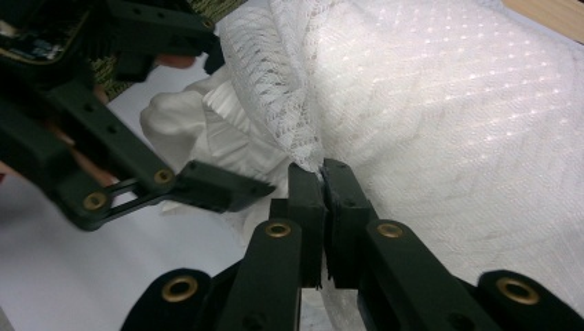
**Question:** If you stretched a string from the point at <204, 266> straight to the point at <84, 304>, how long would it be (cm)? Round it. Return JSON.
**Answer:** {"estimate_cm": 9}

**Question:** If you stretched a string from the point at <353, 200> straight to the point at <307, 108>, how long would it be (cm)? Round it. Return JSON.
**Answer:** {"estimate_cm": 4}

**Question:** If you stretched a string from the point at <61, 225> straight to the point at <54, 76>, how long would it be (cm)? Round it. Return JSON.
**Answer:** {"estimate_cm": 18}

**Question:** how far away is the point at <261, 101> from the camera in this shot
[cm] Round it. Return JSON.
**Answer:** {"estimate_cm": 10}

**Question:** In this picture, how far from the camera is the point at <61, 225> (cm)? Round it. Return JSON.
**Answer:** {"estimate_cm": 23}

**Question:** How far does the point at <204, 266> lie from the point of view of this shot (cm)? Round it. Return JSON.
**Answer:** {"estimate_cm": 21}

